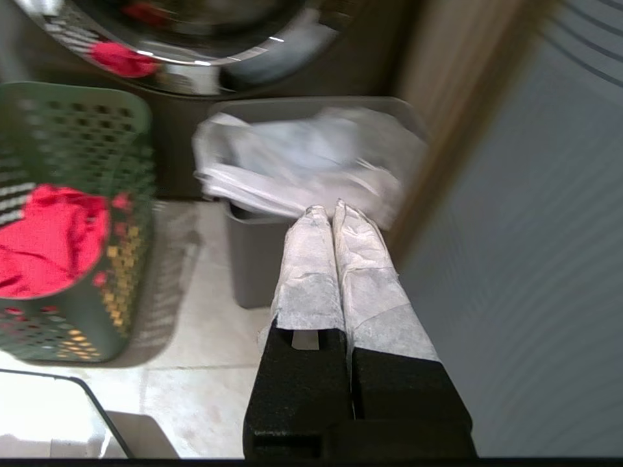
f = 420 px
Assess if the point at (x=431, y=309) is at a larger distance from the camera than the point at (x=118, y=95). Reply YES or NO.
NO

distance camera the basket near (x=29, y=124)
Tell me briefly.
Roughly 68.7 cm from the viewpoint.

Would you say the point at (x=230, y=83) lies more than 100 cm from where the camera is? Reply YES or NO.
NO

Find the depth of the point at (x=20, y=141). Tell me briefly.
Maybe 69.6 cm.

From this vantage point, how far off is the point at (x=121, y=210)? Tell me briefly.
Its depth is about 56.1 cm.

How far away from the viewer does the point at (x=620, y=61) sit? Tell me briefly.
Estimated at 25.4 cm.

How far into the scene is the point at (x=510, y=90), counting from the camera? Tell me briefly.
The camera is 34.3 cm from the point at (x=510, y=90).

